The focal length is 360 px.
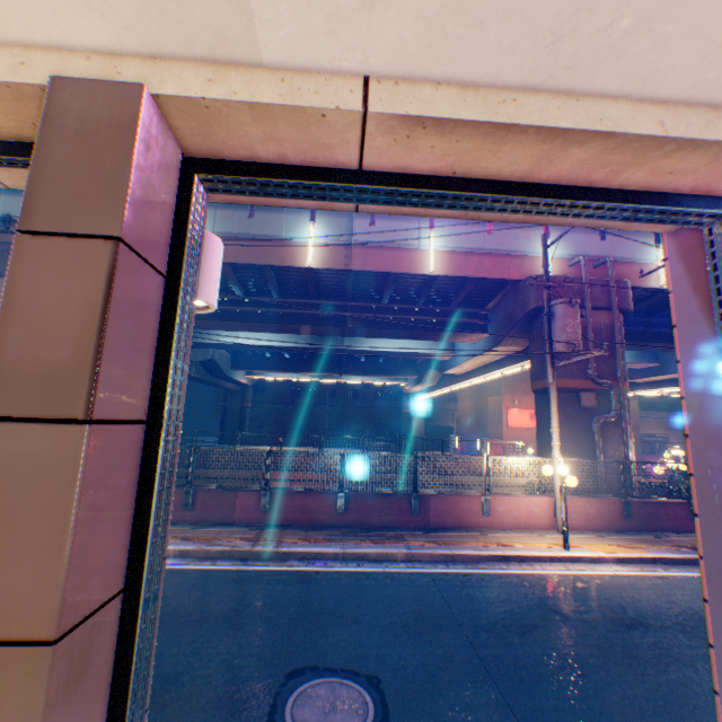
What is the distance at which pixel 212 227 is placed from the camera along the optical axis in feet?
48.3

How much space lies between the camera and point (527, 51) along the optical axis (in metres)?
1.22

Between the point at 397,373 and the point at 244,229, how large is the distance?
22.4 metres

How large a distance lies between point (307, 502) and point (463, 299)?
12.3 metres

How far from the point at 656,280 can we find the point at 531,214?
1849 cm

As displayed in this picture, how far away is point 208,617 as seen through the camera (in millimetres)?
6152

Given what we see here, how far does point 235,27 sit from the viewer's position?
3.86 feet

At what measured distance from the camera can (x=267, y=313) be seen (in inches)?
701

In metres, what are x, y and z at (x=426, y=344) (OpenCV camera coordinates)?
(4.32, -1.07, 23.66)

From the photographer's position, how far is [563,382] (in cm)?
1377

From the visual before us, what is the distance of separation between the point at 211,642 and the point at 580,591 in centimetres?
729

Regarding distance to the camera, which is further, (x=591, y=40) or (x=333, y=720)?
(x=333, y=720)

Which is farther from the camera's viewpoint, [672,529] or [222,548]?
[672,529]

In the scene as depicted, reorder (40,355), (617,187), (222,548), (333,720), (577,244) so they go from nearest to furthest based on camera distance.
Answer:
1. (40,355)
2. (617,187)
3. (333,720)
4. (222,548)
5. (577,244)

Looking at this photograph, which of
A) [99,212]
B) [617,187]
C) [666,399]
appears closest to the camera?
[99,212]

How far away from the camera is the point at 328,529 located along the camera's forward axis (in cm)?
1070

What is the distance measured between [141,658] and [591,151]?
8.31 feet

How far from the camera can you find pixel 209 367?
102ft

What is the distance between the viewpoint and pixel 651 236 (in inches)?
626

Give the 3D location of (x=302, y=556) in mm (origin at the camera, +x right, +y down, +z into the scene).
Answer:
(-1433, 4829, 8906)

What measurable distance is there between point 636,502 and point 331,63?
1496cm

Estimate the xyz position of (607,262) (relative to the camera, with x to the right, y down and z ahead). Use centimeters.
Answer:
(992, -397, 1452)
